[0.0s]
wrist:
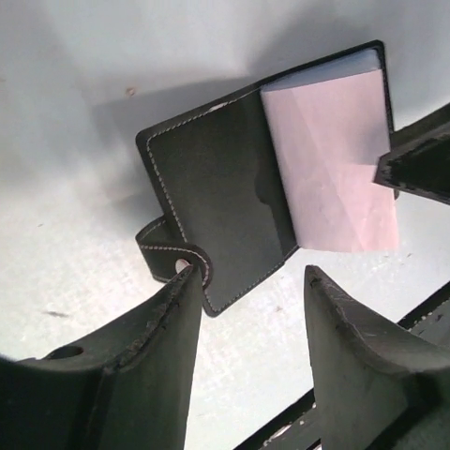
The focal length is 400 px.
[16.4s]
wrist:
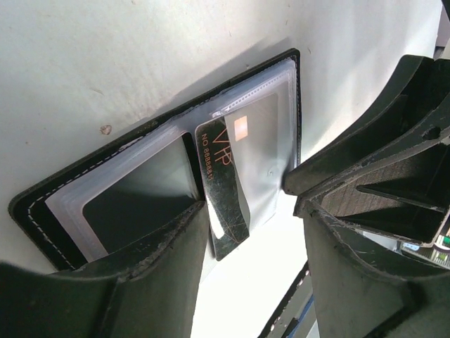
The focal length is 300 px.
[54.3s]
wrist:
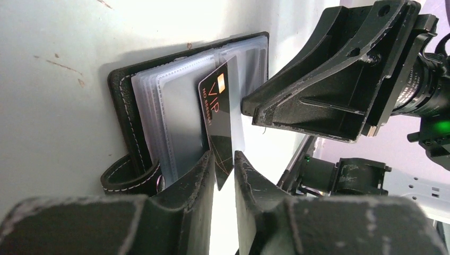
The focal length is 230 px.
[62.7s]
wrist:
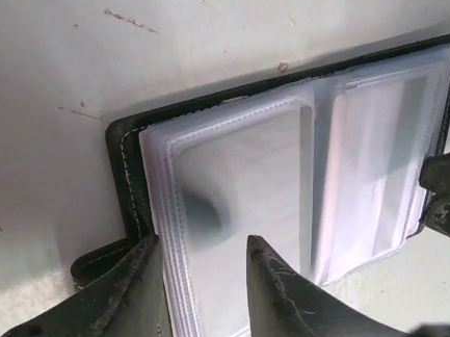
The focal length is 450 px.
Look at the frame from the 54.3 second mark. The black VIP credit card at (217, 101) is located 3.6 cm from the end effector's fingertips.
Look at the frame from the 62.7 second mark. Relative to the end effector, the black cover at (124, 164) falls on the left.
